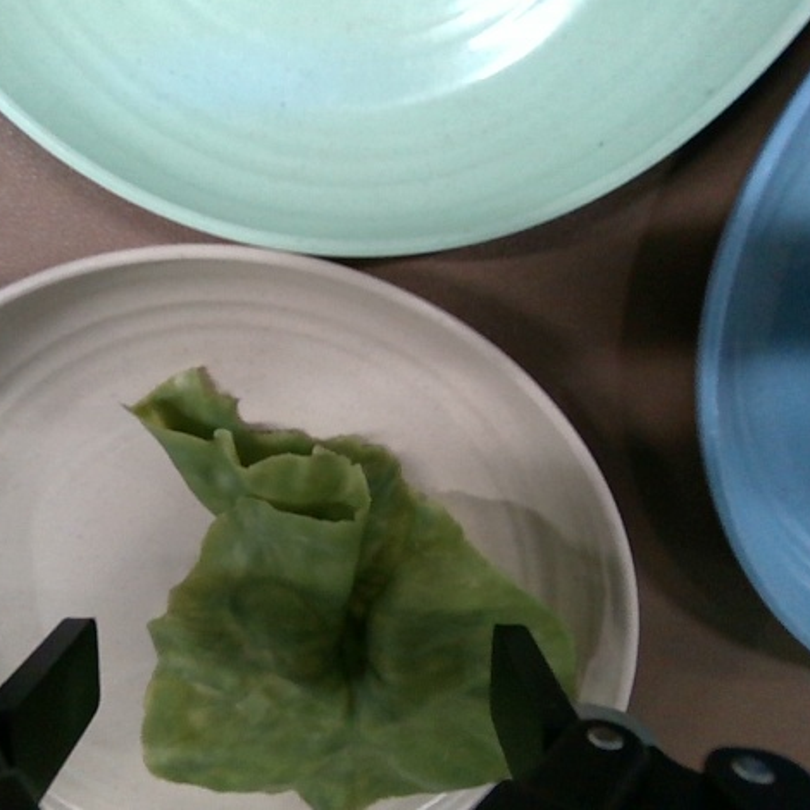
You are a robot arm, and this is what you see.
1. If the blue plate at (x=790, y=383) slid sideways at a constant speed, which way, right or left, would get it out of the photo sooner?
right
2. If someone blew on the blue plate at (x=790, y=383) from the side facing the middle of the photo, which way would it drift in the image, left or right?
right
